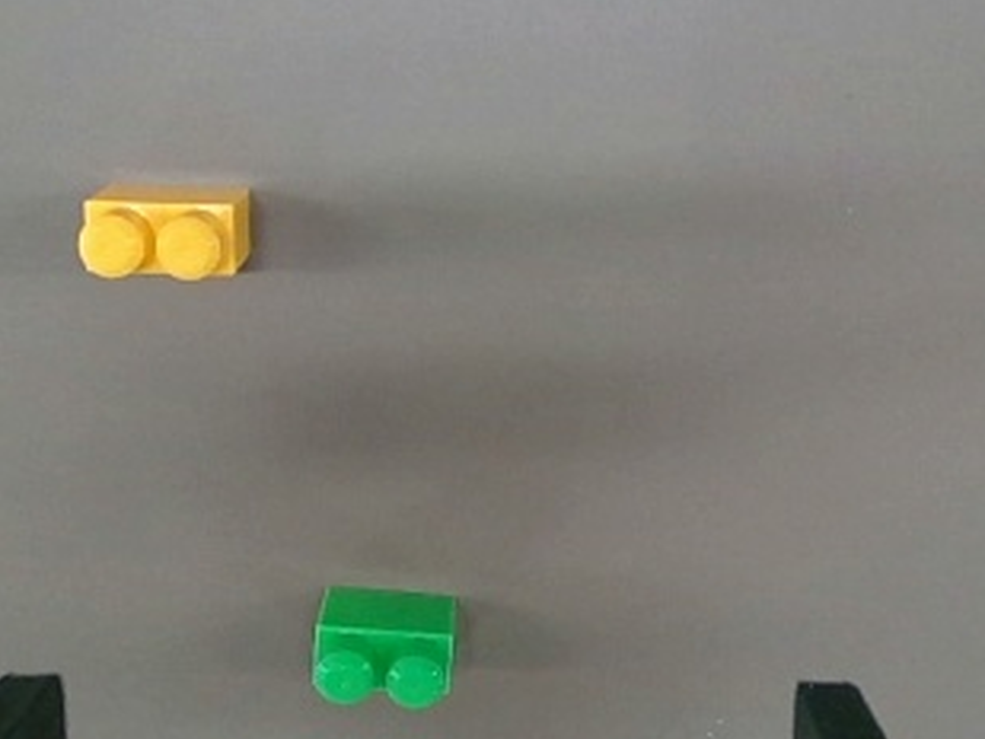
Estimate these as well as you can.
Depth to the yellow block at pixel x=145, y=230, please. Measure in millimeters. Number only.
503
